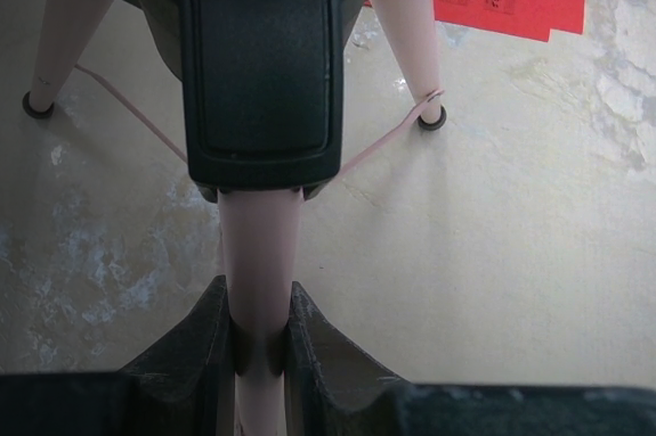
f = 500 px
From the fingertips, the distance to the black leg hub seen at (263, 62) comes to 8.7 centimetres.
